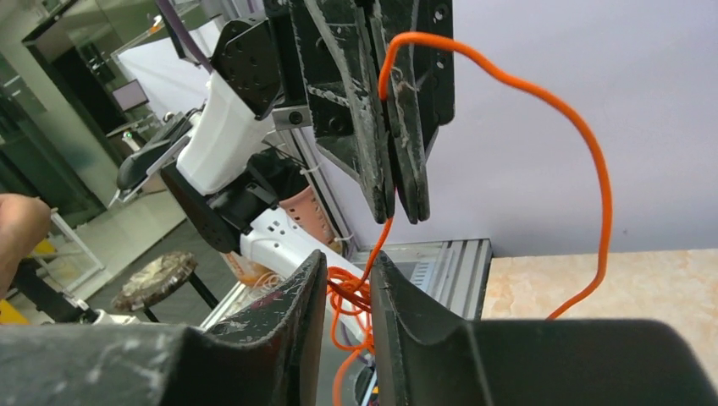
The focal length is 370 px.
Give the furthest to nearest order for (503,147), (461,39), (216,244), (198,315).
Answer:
(198,315)
(503,147)
(461,39)
(216,244)

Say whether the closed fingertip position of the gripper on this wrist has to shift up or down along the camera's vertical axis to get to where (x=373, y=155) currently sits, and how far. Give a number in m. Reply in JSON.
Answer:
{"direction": "up", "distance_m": 0.032}

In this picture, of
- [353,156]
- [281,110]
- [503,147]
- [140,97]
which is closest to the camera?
[353,156]

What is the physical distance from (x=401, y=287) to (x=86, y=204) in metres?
5.32

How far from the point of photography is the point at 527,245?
25.95 inches

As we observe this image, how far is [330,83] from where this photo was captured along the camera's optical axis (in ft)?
0.47

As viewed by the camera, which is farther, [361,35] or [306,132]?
[306,132]

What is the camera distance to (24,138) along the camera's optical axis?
3.89 metres

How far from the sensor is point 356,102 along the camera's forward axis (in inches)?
3.65

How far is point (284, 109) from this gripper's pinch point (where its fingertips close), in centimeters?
7.1

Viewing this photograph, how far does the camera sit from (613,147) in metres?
0.51

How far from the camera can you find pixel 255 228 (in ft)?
1.42

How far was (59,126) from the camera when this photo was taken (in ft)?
13.29

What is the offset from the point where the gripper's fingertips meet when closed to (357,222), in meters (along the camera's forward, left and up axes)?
(0.633, -0.001, -0.015)

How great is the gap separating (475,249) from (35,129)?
5072 mm

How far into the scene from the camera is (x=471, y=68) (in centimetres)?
52.8

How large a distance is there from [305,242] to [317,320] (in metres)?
0.32

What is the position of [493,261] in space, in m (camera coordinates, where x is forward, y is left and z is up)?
(0.635, -0.233, -0.098)

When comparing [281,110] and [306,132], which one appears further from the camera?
[306,132]

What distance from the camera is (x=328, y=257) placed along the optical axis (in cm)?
43.0

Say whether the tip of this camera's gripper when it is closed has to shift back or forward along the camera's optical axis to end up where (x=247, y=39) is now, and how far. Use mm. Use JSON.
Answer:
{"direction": "forward", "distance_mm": 95}

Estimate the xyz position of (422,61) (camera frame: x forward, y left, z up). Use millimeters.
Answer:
(138, -24, 55)

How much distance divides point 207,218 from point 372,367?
320 mm

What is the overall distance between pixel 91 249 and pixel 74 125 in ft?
4.65

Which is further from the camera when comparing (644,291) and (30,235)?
(30,235)

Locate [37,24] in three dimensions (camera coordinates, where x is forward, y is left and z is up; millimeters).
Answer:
(3739, 3316, 1864)

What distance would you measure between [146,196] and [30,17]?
221.3 centimetres
